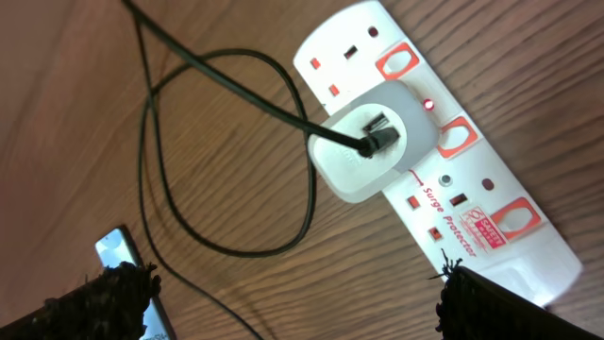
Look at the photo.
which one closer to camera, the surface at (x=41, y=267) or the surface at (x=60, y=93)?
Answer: The surface at (x=60, y=93).
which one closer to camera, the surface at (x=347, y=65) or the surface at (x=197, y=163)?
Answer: The surface at (x=347, y=65).
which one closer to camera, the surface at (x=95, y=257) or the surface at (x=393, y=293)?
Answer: The surface at (x=393, y=293).
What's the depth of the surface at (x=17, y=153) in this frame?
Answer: ~496 millimetres.
